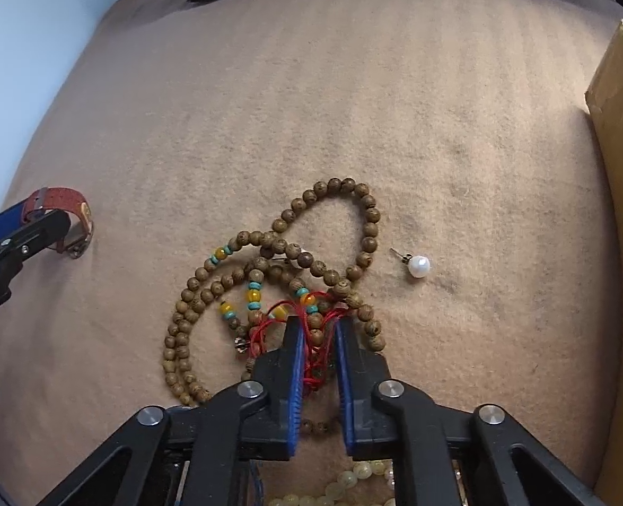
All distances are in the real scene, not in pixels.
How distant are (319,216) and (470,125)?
0.088 meters

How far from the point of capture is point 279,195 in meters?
0.159

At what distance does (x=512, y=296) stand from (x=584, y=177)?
0.240 feet

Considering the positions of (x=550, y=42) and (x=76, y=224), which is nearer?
(x=550, y=42)

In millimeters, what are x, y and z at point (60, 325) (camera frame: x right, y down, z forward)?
(-188, 56, 188)

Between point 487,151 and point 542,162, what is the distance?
2.9 centimetres

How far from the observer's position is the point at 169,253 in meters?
0.170

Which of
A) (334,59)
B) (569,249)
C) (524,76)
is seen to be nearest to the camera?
(569,249)

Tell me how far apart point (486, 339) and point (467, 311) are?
14 millimetres

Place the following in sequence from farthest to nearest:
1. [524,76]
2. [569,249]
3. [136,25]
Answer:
[136,25], [524,76], [569,249]

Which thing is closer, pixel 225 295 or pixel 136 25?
pixel 225 295

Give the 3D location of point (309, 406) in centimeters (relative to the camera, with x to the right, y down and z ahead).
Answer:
(-0.1, 6.3, 12.5)

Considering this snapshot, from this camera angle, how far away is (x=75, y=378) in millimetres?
170

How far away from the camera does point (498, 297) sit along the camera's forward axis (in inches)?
4.50

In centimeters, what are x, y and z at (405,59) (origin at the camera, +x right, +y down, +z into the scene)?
(5.5, -11.4, 16.3)

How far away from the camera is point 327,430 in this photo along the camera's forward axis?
11.9 centimetres

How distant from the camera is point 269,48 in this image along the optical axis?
0.659 ft

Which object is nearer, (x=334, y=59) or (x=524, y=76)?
(x=524, y=76)

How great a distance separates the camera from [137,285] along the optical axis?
171mm

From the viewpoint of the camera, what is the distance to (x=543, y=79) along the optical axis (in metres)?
0.133

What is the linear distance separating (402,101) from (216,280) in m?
0.133

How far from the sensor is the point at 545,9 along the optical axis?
0.481 feet

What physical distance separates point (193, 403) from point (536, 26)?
0.313 meters
